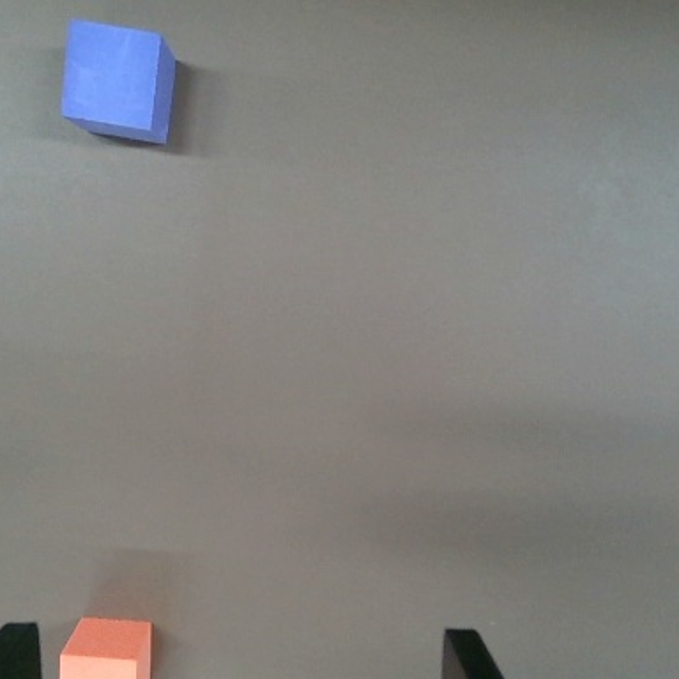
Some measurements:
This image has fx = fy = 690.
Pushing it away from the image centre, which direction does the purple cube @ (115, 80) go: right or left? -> Left
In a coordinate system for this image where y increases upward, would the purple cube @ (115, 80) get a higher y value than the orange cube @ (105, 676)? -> Yes
